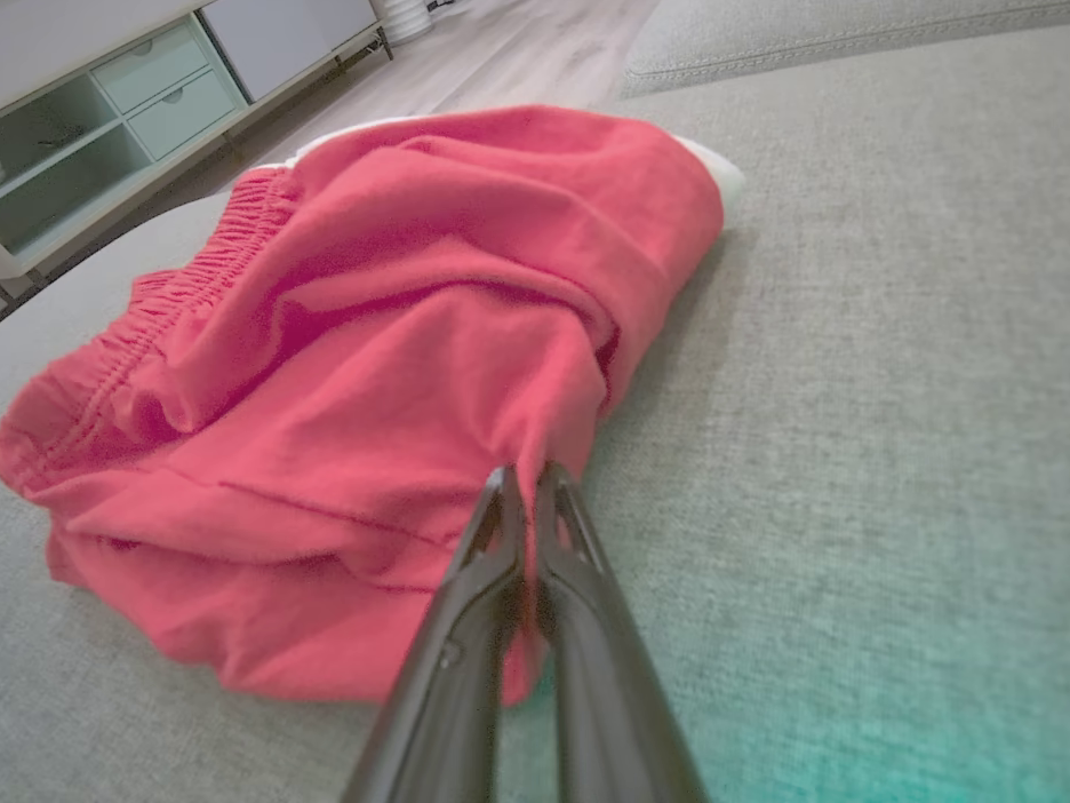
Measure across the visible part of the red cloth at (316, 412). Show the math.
Actual span: about 15.0 cm
Opposite edges: (134, 622), (579, 112)
Span in pixels = sqrt((579 - 134)^2 + (622 - 112)^2) = 677 px
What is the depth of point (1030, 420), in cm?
9.5
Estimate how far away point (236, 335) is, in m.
0.116
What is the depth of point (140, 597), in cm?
11.0
